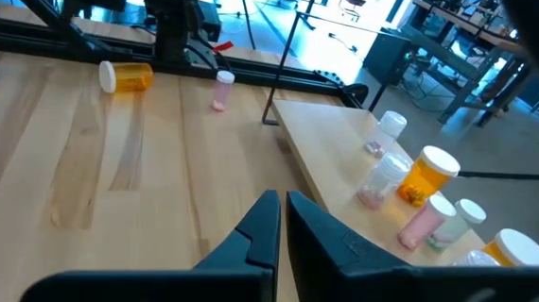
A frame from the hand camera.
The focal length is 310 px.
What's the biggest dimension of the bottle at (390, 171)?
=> roughly 0.067 meters
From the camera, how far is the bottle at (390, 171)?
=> roughly 0.338 meters
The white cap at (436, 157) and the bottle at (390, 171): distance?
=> roughly 0.063 meters
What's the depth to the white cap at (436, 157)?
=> roughly 0.351 meters
